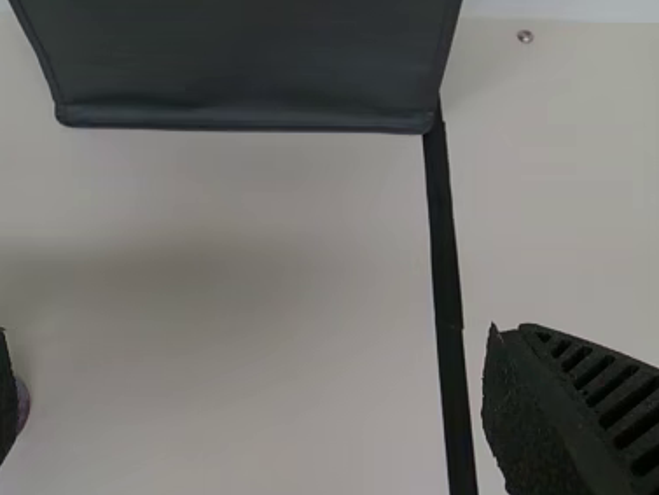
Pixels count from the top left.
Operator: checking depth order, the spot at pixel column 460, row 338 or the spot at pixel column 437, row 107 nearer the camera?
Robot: spot at pixel column 460, row 338
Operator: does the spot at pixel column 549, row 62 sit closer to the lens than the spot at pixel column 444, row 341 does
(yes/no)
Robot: No.
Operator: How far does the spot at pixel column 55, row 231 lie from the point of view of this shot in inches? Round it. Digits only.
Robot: 19
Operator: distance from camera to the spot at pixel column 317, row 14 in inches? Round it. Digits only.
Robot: 18
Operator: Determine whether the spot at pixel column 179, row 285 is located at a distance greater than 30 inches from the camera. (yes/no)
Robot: No.
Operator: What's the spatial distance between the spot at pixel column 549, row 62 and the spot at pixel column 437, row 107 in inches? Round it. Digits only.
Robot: 4
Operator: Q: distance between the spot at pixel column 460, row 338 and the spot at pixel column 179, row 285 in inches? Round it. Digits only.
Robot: 8
